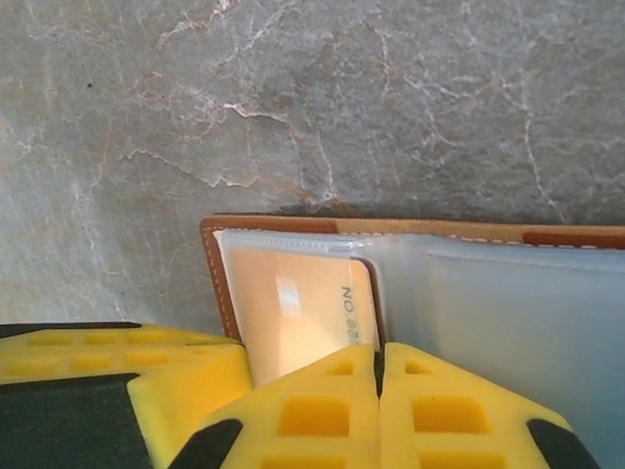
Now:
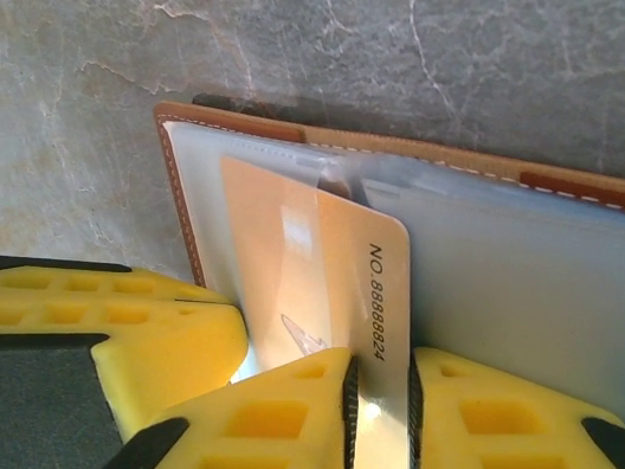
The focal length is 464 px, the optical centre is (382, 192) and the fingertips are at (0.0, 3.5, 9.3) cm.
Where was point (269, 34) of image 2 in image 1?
[358, 141]
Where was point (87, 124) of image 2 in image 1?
[126, 210]
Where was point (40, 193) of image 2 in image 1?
[59, 273]
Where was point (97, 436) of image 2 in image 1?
out of view
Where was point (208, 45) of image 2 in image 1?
[285, 145]
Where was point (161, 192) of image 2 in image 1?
[208, 282]
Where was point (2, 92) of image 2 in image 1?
[29, 173]
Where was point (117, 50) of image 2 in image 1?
[174, 142]
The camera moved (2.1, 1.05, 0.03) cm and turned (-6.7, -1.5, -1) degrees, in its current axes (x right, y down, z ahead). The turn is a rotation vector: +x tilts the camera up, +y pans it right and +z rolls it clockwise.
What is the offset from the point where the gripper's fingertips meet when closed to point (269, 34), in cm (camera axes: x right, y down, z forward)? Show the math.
Match in image 1: (358, 141)
Lens distortion: small
Without the rotation = (358, 141) rotated by (6.7, 1.5, 1) degrees = (371, 85)
Parallax in x = 371 - 269 = 102 px
Pixels from centre = 371 - 382 = -11 px
Depth = (focal length * move right - pixels from centre * move ahead) / parallax = (464 * 2.1 - (-11) * 0.03) / 102 = (974.4 - (-0.33)) / 102 = 974.73 / 102 = 9.6 cm
Right of the camera = (x - centre x) * depth / focal length = (269 - 382) * 9.6 / 464 = -2.3 cm
Down from the camera = (y - centre y) * depth / focal length = (34 - 192) * 9.6 / 464 = -3.3 cm
Offset = (right, down, depth) - fingertips = (-2.3, -3.3, 9.6) - (0.0, 3.5, 9.3) = (-2.3, -6.8, 0.3) cm
Between the fingers? no
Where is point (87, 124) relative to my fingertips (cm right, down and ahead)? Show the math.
Match in image 1: (126, 210)
Lens distortion: small
Without the rotation = (126, 210) rotated by (6.7, 1.5, 1) degrees = (141, 151)
Parallax in x = 141 - 87 = 54 px
Pixels from centre = 141 - 382 = -241 px
Depth = (focal length * move right - pixels from centre * move ahead) / parallax = (464 * 2.1 - (-241) * 0.03) / 54 = (974.4 - (-7.23)) / 54 = 981.63 / 54 = 18.2 cm
Right of the camera = (x - centre x) * depth / focal length = (87 - 382) * 18.2 / 464 = -11.6 cm
Down from the camera = (y - centre y) * depth / focal length = (124 - 192) * 18.2 / 464 = -2.7 cm
Offset = (right, down, depth) - fingertips = (-11.6, -2.7, 18.2) - (0.0, 3.5, 9.3) = (-11.6, -6.2, 8.9) cm
Between the fingers? no
